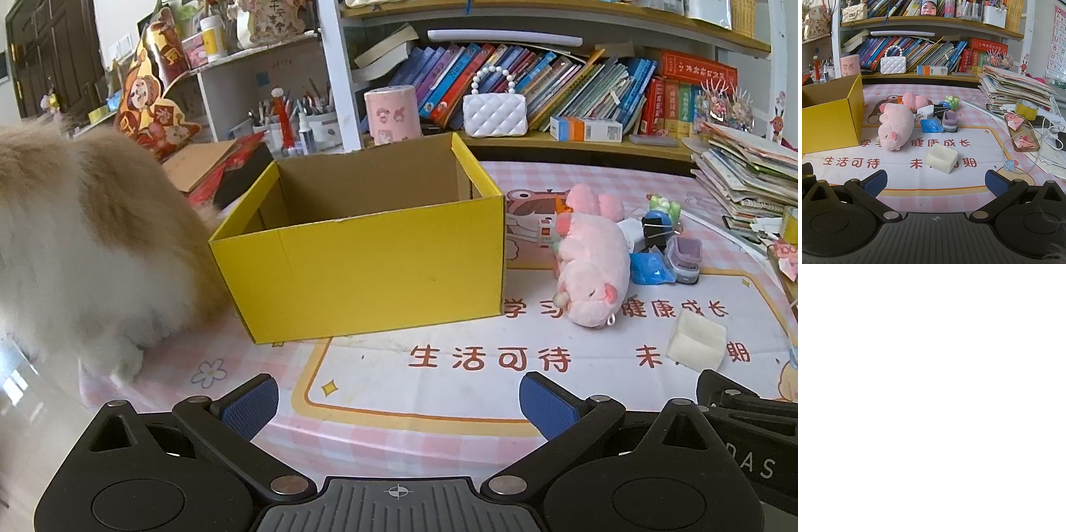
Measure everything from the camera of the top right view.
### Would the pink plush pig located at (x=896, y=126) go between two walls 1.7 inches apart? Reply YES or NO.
NO

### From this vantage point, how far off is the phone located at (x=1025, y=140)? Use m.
Maybe 0.364 metres.

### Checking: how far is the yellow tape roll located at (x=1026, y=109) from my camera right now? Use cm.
I'd say 44.3 centimetres.

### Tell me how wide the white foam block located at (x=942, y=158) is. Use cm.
I'd estimate 5.8 centimetres.

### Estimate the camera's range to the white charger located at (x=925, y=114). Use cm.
The white charger located at (x=925, y=114) sits about 41.6 centimetres away.

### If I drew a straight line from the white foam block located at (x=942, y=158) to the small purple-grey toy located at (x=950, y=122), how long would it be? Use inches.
About 4.8 inches.

